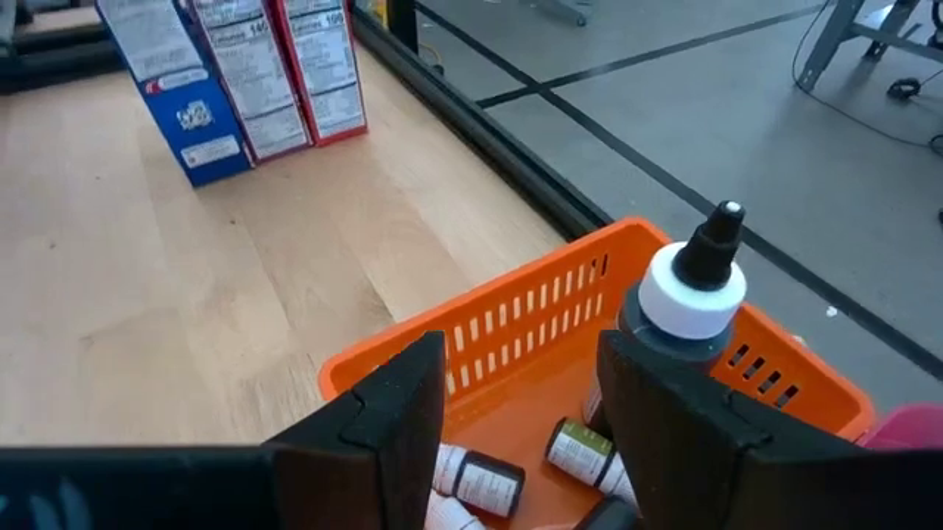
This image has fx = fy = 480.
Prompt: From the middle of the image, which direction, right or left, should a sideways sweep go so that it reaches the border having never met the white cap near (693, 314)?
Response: left

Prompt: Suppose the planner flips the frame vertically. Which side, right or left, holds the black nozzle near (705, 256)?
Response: right

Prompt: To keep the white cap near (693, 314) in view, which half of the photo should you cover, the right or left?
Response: left

